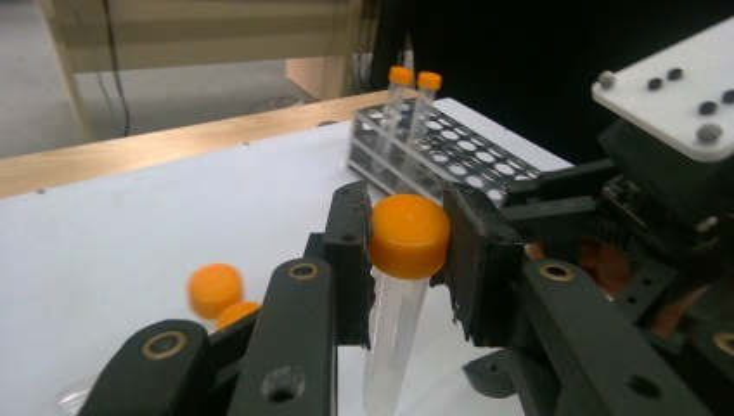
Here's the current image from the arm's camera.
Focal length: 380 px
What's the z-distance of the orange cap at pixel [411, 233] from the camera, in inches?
3.7

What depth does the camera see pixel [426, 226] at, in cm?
9.7

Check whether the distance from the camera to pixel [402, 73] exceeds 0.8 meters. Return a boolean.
False

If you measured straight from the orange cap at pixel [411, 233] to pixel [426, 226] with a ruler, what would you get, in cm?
0.5

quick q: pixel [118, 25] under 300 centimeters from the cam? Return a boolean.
True

